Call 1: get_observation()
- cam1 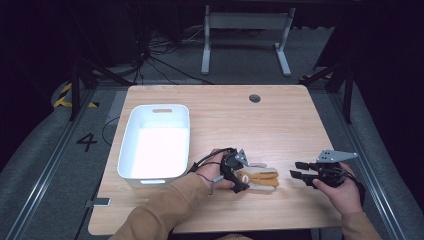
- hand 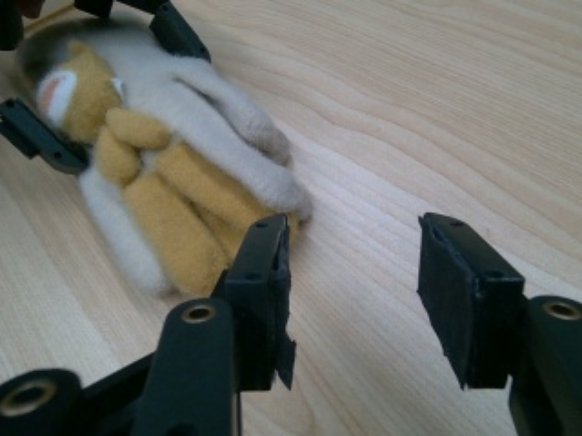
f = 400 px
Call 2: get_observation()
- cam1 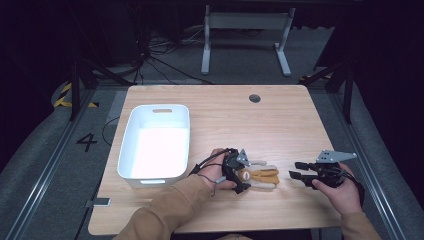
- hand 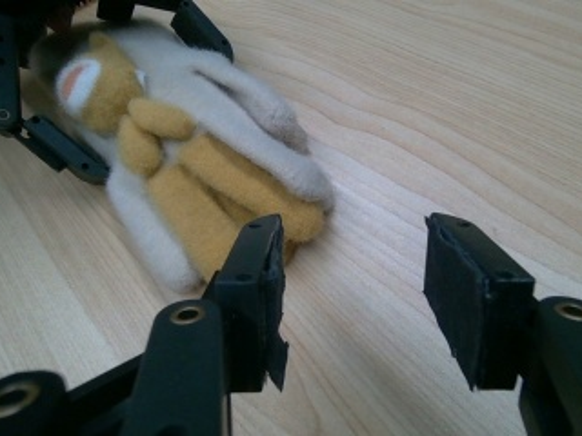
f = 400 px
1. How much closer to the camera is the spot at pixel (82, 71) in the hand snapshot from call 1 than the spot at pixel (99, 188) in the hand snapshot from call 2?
29 mm
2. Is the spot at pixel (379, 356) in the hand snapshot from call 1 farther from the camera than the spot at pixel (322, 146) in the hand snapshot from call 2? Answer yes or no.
no
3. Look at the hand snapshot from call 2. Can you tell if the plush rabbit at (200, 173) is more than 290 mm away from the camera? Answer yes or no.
no
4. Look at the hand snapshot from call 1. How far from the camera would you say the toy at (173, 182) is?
166 mm
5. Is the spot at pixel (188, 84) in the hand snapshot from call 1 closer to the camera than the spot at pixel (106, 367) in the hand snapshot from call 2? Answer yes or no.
no
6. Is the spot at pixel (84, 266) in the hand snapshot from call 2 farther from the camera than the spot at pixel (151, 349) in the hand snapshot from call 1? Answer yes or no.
yes
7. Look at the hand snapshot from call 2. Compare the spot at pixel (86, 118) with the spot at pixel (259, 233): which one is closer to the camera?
the spot at pixel (259, 233)
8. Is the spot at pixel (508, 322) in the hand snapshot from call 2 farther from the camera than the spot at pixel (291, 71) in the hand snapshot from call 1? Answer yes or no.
no
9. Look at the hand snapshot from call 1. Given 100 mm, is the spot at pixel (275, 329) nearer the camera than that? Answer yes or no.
yes
